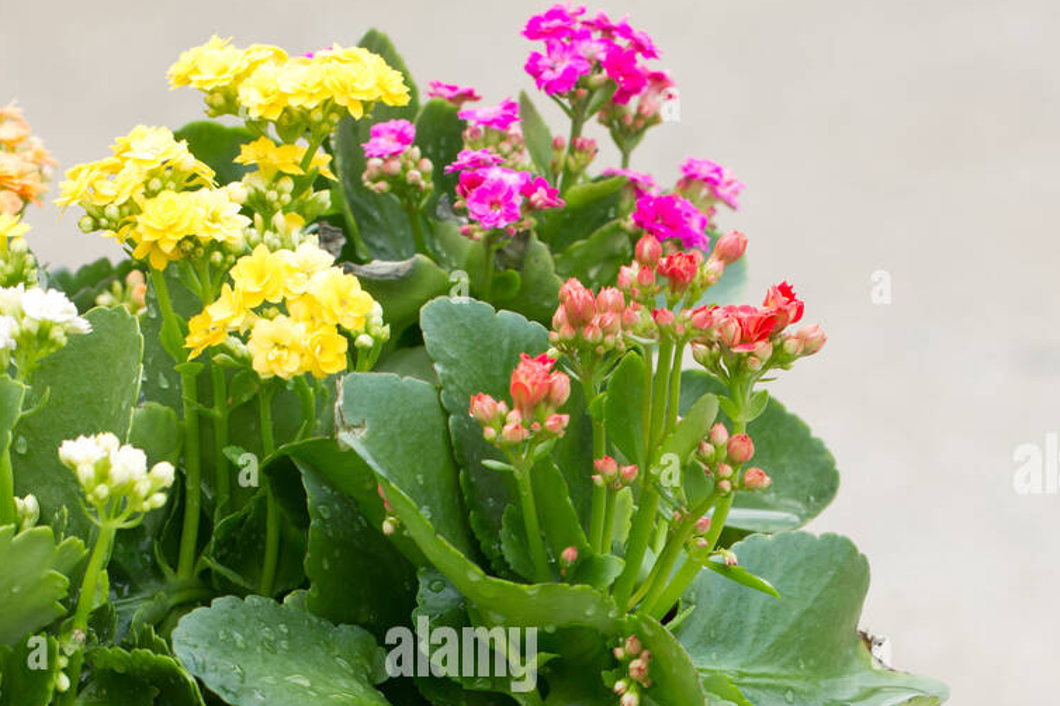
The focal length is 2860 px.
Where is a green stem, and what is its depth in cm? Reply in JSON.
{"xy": [191, 428], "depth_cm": 63.2}
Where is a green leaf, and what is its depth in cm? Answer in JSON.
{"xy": [331, 694], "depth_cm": 58.7}
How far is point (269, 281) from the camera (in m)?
0.59
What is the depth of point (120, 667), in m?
0.58
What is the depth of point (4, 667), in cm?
56.8
